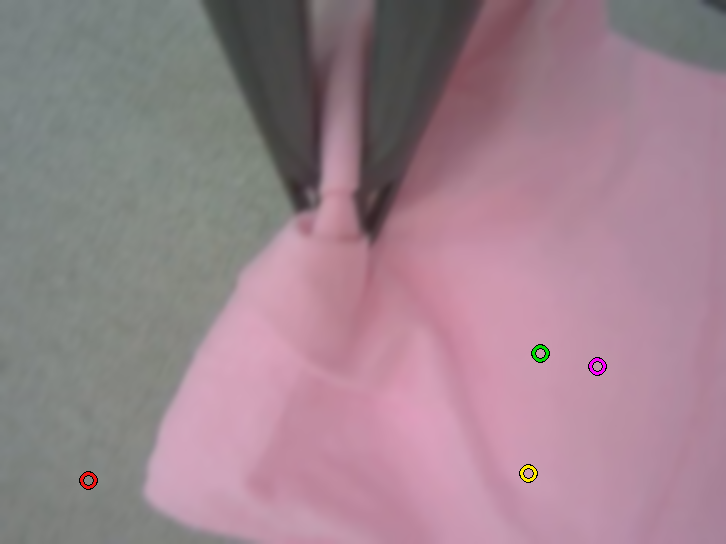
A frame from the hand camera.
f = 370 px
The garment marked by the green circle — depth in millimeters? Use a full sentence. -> Looking through the camera, the garment marked by the green circle is about 119 mm away.
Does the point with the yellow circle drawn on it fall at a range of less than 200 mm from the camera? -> Yes
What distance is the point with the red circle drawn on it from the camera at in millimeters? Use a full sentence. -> The camera's distance to the point with the red circle drawn on it comes out to 147 mm.
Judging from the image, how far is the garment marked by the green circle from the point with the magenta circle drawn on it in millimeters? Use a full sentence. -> The distance of the garment marked by the green circle from the point with the magenta circle drawn on it is about 18 mm.
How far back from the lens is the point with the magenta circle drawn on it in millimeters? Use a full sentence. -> The range from the camera to the point with the magenta circle drawn on it is 117 mm.
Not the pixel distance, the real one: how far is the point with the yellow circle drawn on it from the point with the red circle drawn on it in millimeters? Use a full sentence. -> Taking depth into account, the point with the yellow circle drawn on it and the point with the red circle drawn on it are 169 mm apart.
